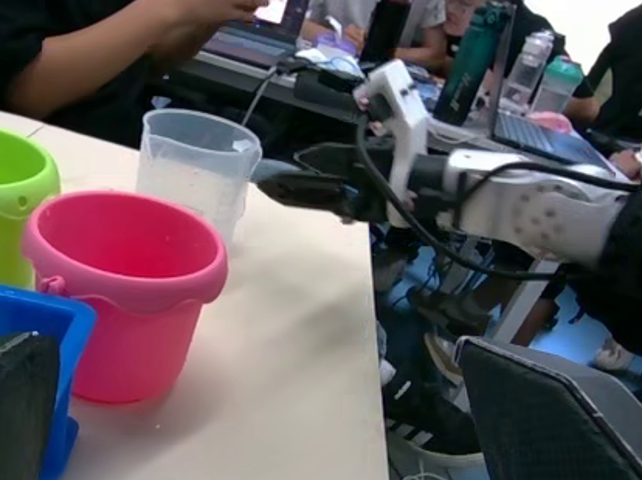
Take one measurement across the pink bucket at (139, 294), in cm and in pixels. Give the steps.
Actual size ≈ 12.2 cm
Edge pixels: (103, 192), (172, 385)
Apparent size = √((172 − 103)² + (385 − 192)²) = 205 px
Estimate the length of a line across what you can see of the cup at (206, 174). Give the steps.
Actual size ≈ 8.4 cm
Edge pixels: (139, 153), (246, 187)
Apparent size = √((246 − 139)² + (187 − 153)²) = 112 px
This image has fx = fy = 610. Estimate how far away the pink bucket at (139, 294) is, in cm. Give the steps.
Distance from the camera = focal length × actual size ÷ apparent size = 610 × 12.2 ÷ 205 = 36.3 cm
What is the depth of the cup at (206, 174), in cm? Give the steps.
Distance from the camera = focal length × actual size ÷ apparent size = 610 × 8.4 ÷ 112 = 45.8 cm
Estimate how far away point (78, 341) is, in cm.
25.9
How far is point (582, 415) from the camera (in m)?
0.07
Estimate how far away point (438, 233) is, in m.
0.44
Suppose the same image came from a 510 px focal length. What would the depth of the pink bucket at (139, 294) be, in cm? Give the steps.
Distance from the camera = focal length × actual size ÷ apparent size = 510 × 12.2 ÷ 205 = 30.4 cm
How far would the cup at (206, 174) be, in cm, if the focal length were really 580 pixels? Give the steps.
Distance from the camera = focal length × actual size ÷ apparent size = 580 × 8.4 ÷ 112 = 43.5 cm
